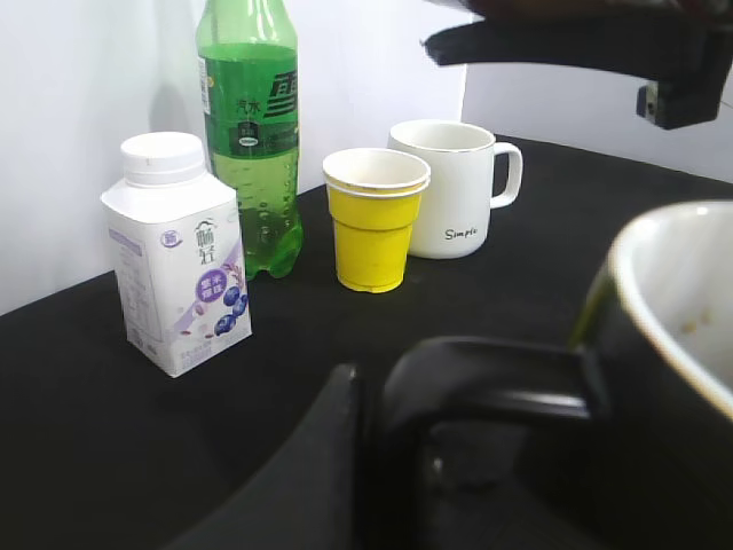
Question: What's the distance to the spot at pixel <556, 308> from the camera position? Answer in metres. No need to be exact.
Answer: 0.39 metres

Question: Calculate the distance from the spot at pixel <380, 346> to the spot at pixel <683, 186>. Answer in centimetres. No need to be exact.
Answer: 46 centimetres

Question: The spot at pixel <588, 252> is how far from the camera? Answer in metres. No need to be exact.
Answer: 0.47 metres

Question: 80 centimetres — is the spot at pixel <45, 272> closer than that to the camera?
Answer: yes

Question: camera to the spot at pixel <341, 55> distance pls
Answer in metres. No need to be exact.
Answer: 0.56 metres

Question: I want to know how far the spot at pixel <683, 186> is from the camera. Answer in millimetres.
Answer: 623 millimetres

